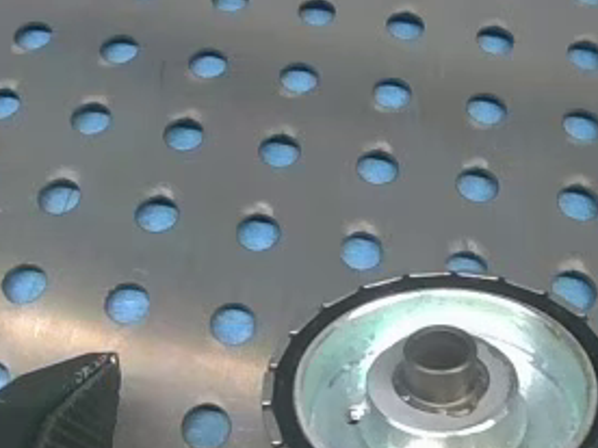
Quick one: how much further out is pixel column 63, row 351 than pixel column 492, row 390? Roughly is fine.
3 cm
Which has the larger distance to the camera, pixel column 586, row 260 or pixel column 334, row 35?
Pixel column 334, row 35
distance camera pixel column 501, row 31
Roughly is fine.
17 cm
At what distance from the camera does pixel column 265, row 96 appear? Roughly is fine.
15 cm
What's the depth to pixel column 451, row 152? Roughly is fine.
15 cm
